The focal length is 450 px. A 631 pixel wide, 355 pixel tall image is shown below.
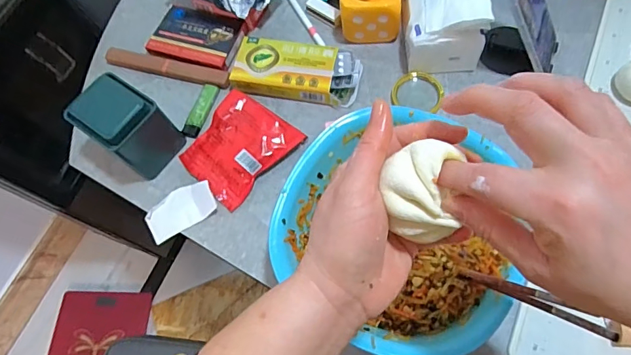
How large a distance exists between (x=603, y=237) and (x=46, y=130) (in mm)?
1082

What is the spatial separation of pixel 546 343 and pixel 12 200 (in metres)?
1.271

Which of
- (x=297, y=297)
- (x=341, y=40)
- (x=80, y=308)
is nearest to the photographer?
(x=297, y=297)

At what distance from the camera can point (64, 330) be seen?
4.354ft

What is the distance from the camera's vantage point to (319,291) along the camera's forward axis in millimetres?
251

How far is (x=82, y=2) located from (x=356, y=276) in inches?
39.99

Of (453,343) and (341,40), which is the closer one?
(453,343)

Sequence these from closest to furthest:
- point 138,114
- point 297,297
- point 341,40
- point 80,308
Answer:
1. point 297,297
2. point 138,114
3. point 341,40
4. point 80,308

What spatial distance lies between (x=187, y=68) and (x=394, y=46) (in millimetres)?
306

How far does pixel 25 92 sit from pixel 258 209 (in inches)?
25.50

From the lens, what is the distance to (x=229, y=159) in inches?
23.12

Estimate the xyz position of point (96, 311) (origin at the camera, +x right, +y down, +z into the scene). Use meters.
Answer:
(-0.623, 0.383, 1.345)

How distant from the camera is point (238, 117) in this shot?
599 millimetres

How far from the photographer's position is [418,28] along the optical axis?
22.39 inches

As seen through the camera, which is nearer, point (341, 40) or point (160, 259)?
point (341, 40)

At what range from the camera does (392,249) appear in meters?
0.282

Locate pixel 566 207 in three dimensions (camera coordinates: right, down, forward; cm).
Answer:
(11.1, 1.3, 18.9)

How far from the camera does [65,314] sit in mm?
1340

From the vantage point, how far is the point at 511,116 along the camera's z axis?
208mm

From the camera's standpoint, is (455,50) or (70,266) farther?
(70,266)

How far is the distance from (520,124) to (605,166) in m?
0.041

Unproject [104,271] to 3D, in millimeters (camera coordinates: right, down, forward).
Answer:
(-628, 281, 1401)

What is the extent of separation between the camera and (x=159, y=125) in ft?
1.975
